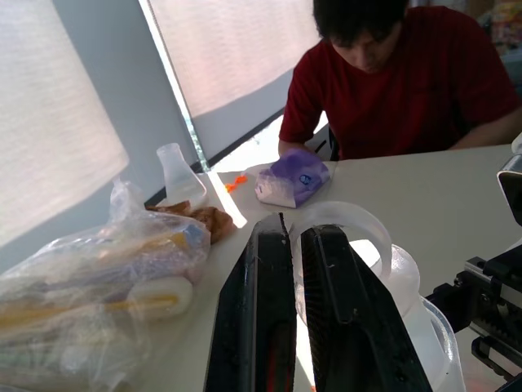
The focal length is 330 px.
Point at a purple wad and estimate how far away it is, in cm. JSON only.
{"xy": [294, 177], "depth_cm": 59.6}
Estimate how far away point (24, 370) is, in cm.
34.1
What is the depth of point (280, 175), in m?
0.58
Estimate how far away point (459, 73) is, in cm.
76.0
